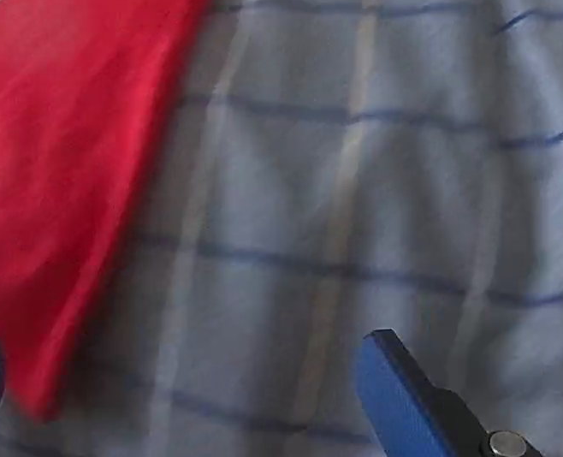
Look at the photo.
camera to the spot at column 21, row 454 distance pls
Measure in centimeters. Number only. 19.0
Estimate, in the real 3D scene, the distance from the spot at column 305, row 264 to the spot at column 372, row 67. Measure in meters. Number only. 0.073
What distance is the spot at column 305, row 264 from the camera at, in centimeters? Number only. 15.8
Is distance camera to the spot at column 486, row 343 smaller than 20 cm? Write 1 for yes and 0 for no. 1
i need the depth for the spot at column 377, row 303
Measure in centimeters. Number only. 15.1
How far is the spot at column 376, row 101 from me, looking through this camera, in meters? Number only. 0.170
